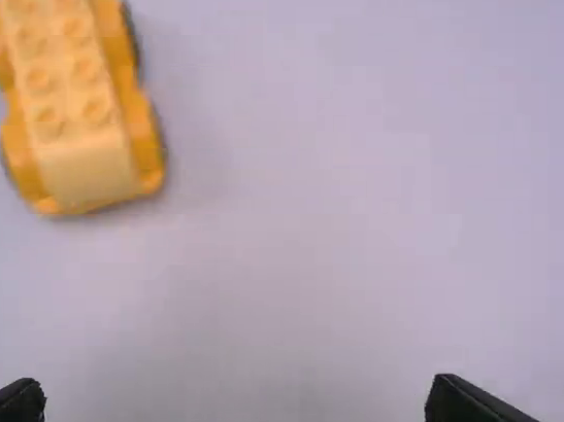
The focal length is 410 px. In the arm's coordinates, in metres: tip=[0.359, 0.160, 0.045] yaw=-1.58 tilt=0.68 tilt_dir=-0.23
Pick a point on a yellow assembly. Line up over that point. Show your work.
Yellow assembly: at (81, 146)
Spot straight below the gripper: (205, 370)
Error right in the picture ≈ -0.050 m
Error up in the picture ≈ 0.082 m
Picture right, in the arm's axes = (cos(yaw), sin(yaw)) = (cos(-1.58), sin(-1.58)) = (-0.009, -1.000)
Picture up, in the arm's axes = (-sin(yaw), cos(yaw)) = (1.000, -0.009)
Move = error right * picture right + error up * picture up = -0.050 * (-0.009, -1.000) + 0.082 * (1.000, -0.009) = (0.082, 0.049) m
Target = tip + move = (0.359, 0.160) + (0.082, 0.049) = (0.441, 0.209) m
Length of the move = sqrt(0.082^2 + 0.049^2) = 0.096 m
Lined up to begin with (within 0.02 m)? 0.096 >= 0.02, so no
